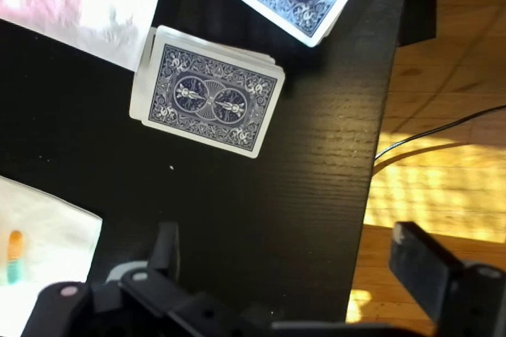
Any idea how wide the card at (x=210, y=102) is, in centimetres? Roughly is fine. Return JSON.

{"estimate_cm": 9}

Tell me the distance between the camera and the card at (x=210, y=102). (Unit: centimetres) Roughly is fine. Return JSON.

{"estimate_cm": 28}

